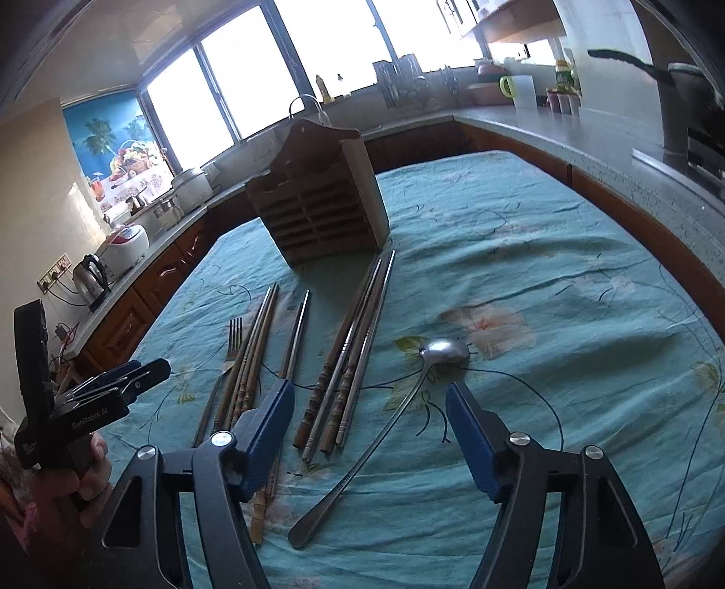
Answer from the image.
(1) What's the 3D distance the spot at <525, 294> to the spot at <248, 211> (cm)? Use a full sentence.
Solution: The actual distance between the spot at <525, 294> and the spot at <248, 211> is close to 152.3 cm.
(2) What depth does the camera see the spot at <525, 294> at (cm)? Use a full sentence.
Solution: Seen from the camera, the spot at <525, 294> lies at a depth of 20.2 cm.
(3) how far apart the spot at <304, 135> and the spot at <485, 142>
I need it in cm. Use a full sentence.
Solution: Taking depth into account, the spot at <304, 135> and the spot at <485, 142> are 71.2 cm apart.
